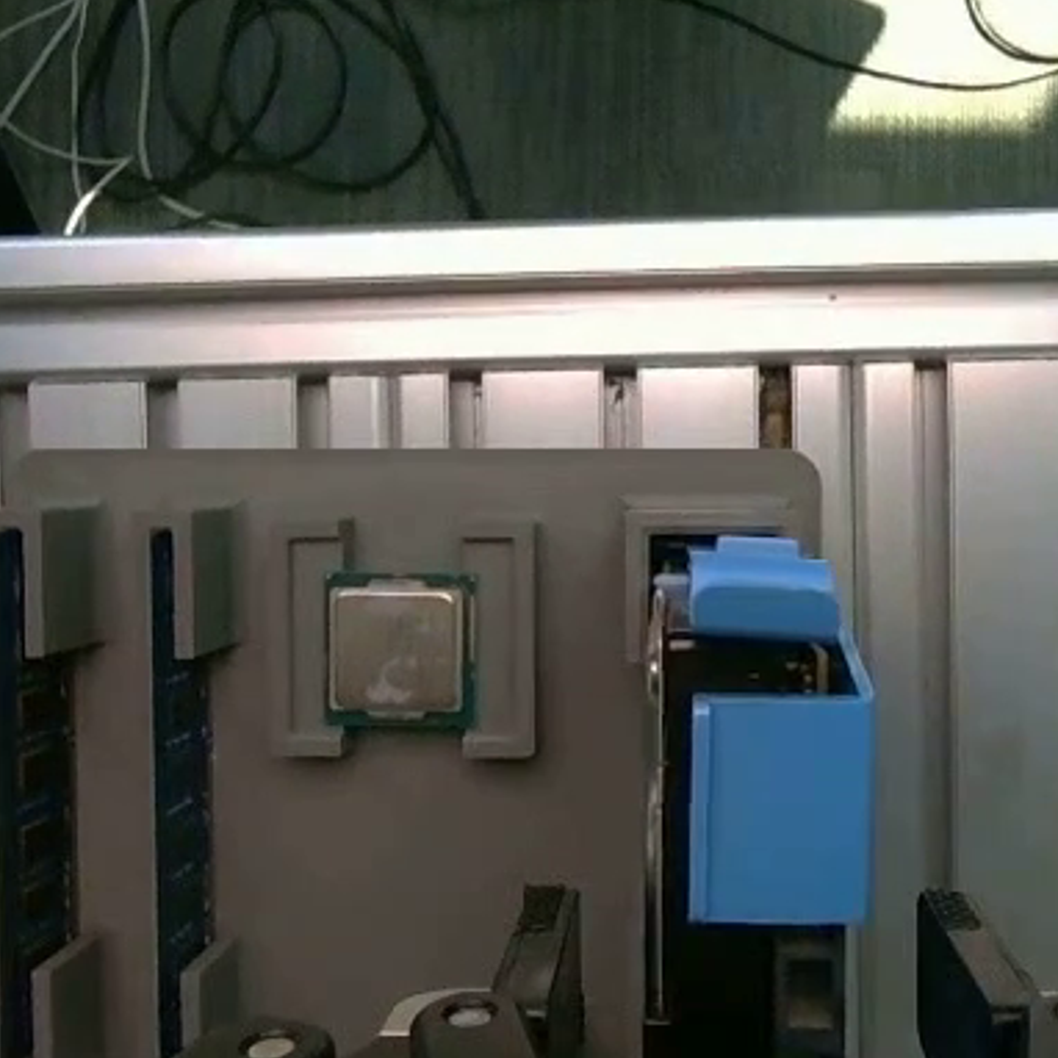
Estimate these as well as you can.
Find the true width of the square chip. Answer in cm. No need to be exact.
I'd say 4 cm.

From this vantage point, how far off is the square chip, in cm? No need to be exact.
Close to 26 cm.

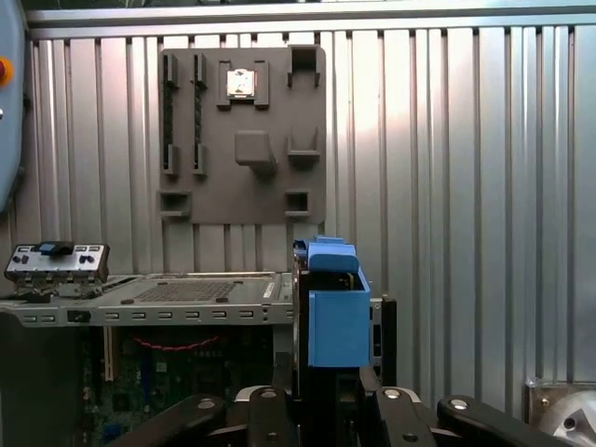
Find the true width of the grey parts tray located at x=245, y=111. Answer in cm. No need to be exact.
I'd say 20 cm.

From this vantage point, how far off is the grey parts tray located at x=245, y=111, in cm? No need to be exact.
Close to 46 cm.

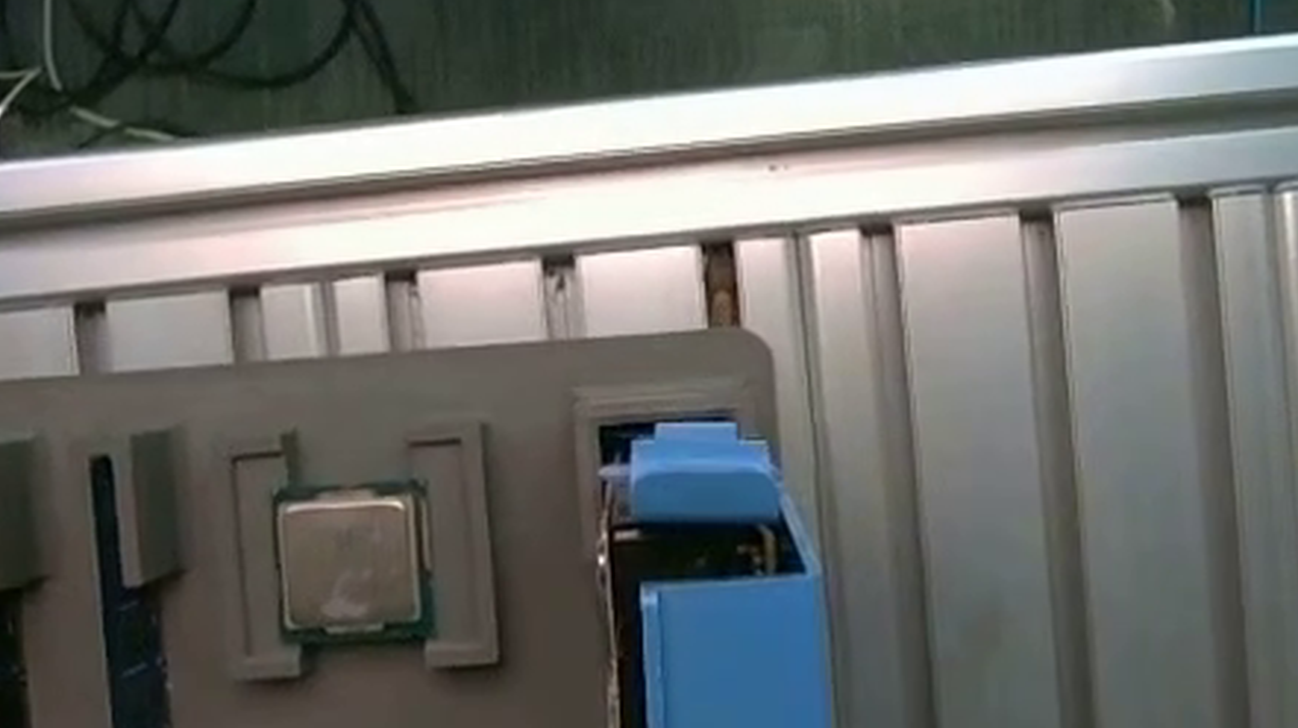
From this vantage point, how far off is the square chip, in cm? No need to be exact.
Close to 27 cm.

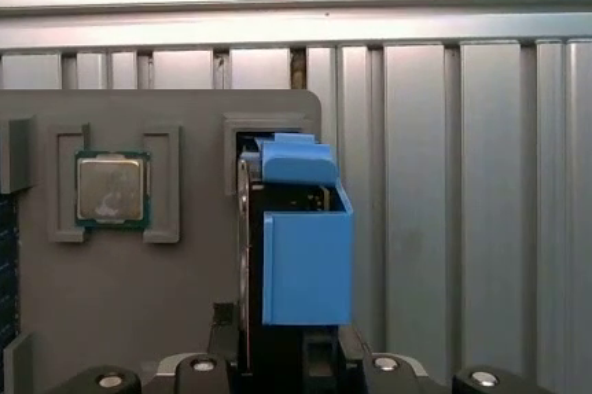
From this vantage point, how far off is the square chip located at x=110, y=179, in cm? No need to be exact.
Close to 26 cm.

